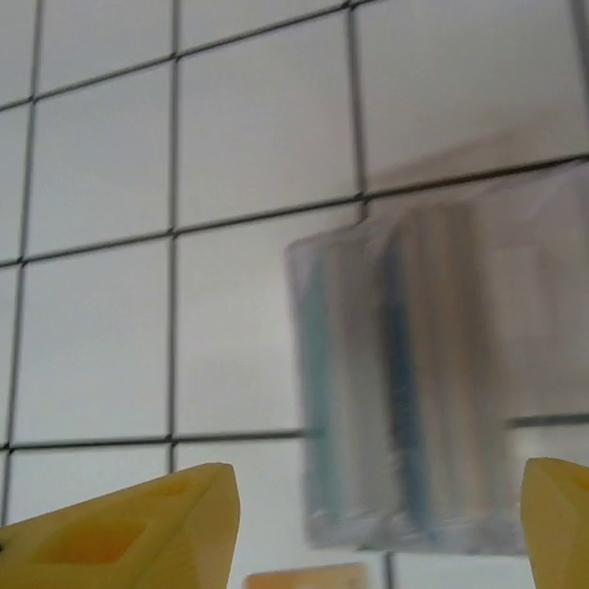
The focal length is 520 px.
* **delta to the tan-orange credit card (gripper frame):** 17 millimetres left, then 122 millimetres down, then 64 millimetres forward
